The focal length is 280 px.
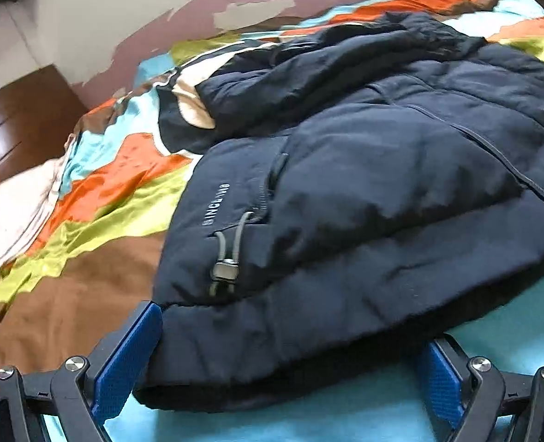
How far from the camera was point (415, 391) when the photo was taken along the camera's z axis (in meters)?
0.075

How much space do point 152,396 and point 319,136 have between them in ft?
0.563

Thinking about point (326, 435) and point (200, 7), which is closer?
point (326, 435)

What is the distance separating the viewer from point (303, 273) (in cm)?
10.5

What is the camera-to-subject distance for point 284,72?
14.53 inches

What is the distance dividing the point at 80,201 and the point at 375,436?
1.964 feet

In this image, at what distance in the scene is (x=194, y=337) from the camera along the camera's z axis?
104 millimetres

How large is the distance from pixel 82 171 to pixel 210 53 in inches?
18.05

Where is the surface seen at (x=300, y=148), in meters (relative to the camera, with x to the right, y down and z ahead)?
(0.018, -0.047, 0.178)

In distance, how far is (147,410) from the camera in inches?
4.10

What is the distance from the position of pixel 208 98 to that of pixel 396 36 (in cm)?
31.6

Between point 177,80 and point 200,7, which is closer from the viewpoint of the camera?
point 177,80

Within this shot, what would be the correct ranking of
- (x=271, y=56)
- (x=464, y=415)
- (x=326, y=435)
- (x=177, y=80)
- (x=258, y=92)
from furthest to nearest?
1. (x=177, y=80)
2. (x=271, y=56)
3. (x=258, y=92)
4. (x=326, y=435)
5. (x=464, y=415)

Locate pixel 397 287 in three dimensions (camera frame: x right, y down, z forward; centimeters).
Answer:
(4.1, 2.2, 8.5)

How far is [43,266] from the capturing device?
342 millimetres

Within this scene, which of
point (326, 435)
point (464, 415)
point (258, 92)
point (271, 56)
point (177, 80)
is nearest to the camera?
point (464, 415)

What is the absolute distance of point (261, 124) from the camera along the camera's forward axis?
0.367 meters

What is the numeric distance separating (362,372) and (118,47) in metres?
1.617

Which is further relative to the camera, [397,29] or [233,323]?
[397,29]

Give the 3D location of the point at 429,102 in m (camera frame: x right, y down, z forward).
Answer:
(0.137, -0.104, 0.202)

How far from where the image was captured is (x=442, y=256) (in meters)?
0.088

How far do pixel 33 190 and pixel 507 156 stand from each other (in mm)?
843

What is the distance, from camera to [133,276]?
217mm
